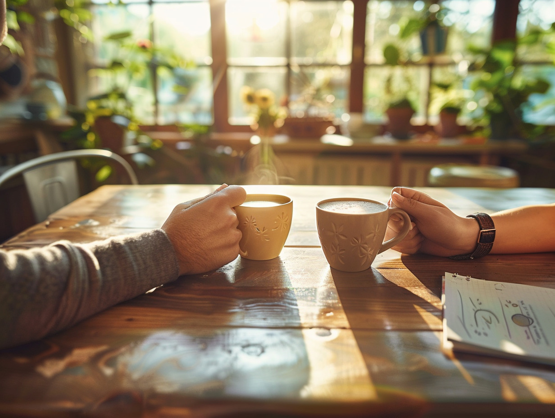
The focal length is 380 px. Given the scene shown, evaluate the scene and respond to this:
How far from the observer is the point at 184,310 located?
0.53m

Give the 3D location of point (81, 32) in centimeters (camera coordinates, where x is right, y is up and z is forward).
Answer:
(-131, 118, 252)

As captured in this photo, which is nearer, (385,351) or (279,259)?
(385,351)

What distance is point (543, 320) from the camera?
495 millimetres

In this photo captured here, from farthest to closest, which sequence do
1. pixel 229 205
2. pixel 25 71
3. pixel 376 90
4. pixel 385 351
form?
pixel 376 90 → pixel 25 71 → pixel 229 205 → pixel 385 351

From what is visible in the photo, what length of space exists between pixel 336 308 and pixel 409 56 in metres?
2.60

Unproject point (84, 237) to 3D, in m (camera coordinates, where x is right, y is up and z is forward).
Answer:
(-0.42, -0.06, 0.82)

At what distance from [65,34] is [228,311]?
3043 mm

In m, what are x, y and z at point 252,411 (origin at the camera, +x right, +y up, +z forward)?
(-0.02, -0.19, 0.36)

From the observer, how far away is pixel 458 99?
2.58 m

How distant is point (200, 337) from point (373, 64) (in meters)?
2.65

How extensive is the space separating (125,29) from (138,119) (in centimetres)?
66

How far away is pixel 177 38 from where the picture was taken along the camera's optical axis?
9.03ft

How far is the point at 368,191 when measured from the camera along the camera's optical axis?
123 cm

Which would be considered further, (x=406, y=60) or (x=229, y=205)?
(x=406, y=60)

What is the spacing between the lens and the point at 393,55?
99.6 inches

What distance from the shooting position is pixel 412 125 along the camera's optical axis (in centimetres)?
279

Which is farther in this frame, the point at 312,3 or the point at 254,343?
the point at 312,3

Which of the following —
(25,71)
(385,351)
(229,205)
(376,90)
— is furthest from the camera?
(376,90)

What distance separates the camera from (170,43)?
277cm

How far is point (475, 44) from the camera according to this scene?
2615 millimetres

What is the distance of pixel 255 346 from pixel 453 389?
0.21 metres

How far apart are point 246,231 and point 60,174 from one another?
91 cm
